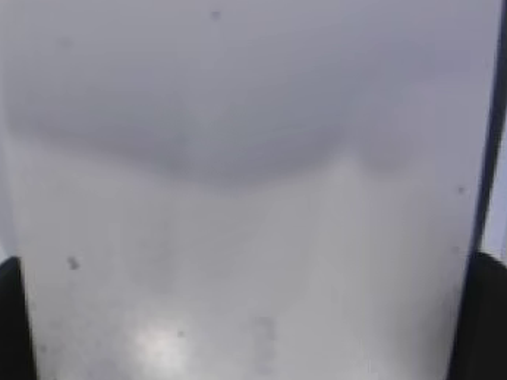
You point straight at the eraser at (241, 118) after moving 1 mm to the left and 38 mm up.
